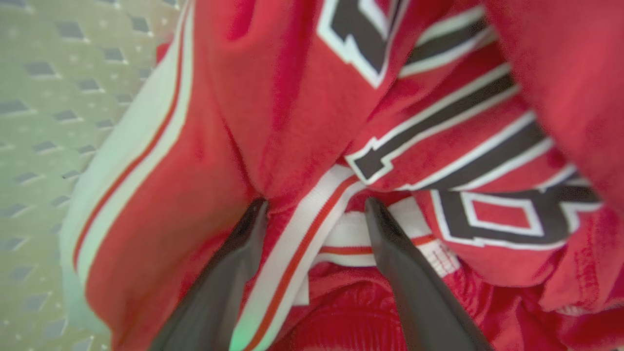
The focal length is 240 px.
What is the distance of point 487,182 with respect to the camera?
66 mm

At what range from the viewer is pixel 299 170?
0.085m

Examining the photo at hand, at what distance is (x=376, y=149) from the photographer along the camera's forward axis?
7.5 centimetres

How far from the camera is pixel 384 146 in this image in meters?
0.075

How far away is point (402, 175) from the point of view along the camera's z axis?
0.076 m

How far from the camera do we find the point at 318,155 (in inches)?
3.17

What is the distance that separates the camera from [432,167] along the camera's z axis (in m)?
0.068

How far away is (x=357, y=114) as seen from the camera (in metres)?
0.068
